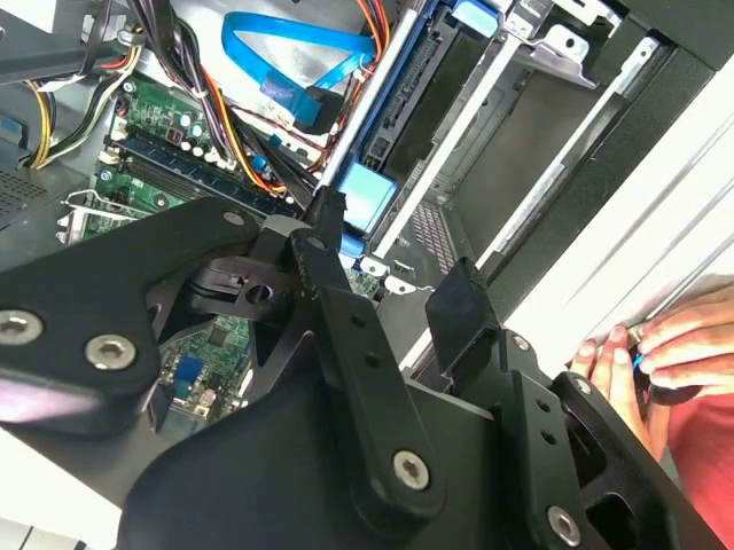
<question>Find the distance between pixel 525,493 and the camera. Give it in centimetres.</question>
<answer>7.2 cm.</answer>
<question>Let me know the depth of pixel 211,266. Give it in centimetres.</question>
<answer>9.9 cm.</answer>
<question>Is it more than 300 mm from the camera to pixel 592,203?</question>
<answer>No.</answer>
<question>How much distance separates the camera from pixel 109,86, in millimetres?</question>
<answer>307 mm.</answer>
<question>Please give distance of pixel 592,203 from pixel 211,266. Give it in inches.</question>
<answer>6.0 in.</answer>
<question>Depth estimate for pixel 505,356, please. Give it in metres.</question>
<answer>0.115 m.</answer>
